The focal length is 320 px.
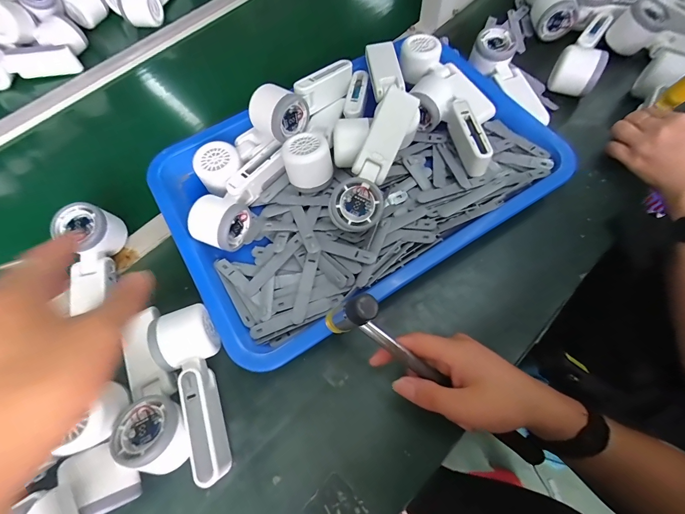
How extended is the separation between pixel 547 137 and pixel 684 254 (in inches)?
7.55

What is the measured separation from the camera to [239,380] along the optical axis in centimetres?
34.9

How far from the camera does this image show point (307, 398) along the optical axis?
342mm

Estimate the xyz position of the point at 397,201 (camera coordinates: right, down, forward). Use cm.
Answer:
(7.1, -7.1, 41.8)

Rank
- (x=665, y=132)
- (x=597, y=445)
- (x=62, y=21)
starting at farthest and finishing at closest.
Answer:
(x=62, y=21)
(x=665, y=132)
(x=597, y=445)

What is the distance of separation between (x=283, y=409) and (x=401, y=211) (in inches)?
10.41

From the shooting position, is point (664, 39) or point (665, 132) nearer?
point (665, 132)

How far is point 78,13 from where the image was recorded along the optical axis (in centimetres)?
61.4

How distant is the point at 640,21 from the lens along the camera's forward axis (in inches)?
18.44

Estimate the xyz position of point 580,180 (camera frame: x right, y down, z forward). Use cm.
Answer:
(30.3, -9.7, 41.3)

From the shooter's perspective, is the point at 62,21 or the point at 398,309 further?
the point at 62,21

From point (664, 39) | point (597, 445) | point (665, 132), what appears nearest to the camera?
point (597, 445)

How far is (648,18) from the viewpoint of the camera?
46.8 cm

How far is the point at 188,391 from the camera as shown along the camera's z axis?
0.308 metres

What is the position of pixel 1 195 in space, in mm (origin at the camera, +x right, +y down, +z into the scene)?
(-663, -120, 631)

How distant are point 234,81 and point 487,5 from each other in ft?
4.600

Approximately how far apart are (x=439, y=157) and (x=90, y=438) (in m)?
0.480

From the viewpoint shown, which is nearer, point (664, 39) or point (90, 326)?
point (90, 326)

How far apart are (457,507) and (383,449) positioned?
11.85 inches

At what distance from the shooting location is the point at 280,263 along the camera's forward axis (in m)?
0.389

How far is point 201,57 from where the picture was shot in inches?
61.26

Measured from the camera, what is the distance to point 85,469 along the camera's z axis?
0.283m

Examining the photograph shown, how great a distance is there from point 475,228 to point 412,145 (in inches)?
6.17
